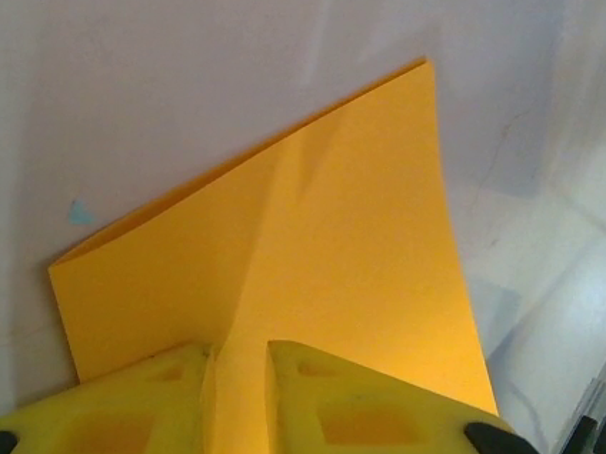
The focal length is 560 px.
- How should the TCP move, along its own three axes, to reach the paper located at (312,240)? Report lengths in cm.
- 1.4 cm right / 1.1 cm up / 2.2 cm forward
